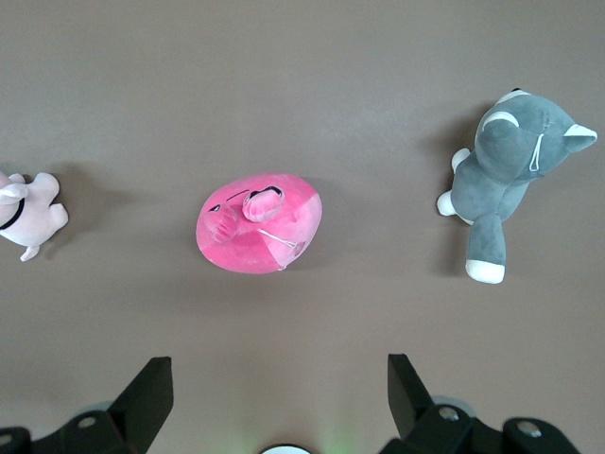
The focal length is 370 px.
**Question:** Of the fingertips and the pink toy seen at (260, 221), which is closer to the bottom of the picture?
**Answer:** The fingertips.

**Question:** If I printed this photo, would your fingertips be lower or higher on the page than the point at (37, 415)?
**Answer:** Higher.

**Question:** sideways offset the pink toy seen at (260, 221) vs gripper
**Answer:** Left: 4.0 centimetres.

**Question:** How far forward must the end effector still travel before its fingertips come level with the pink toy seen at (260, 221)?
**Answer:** 28.4 centimetres.

